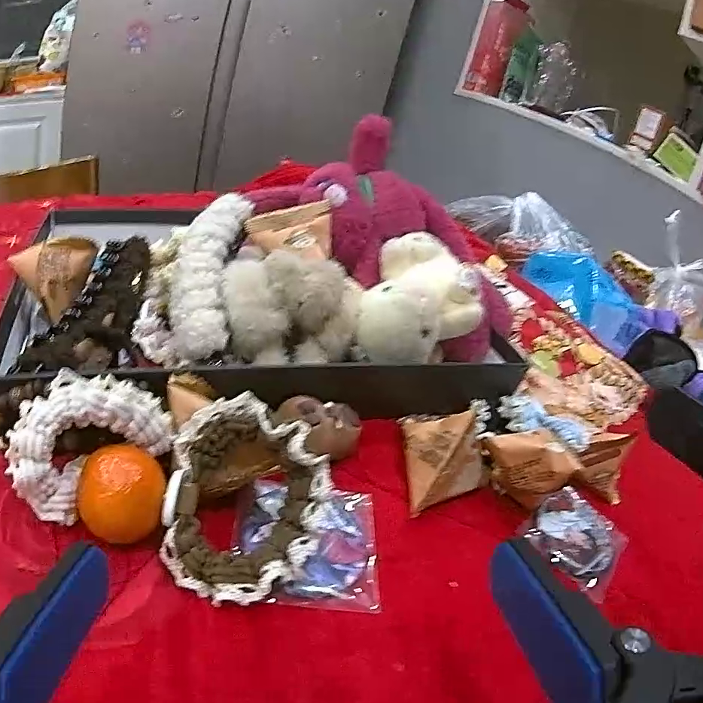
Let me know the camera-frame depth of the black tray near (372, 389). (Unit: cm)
~24.3 centimeters
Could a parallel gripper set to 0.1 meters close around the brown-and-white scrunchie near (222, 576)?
Yep
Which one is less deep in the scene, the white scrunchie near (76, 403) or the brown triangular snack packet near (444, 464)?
The white scrunchie
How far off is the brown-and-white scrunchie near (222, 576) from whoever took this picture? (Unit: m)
~0.161 meters
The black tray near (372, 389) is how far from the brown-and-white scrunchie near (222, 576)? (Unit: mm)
~128 millimeters
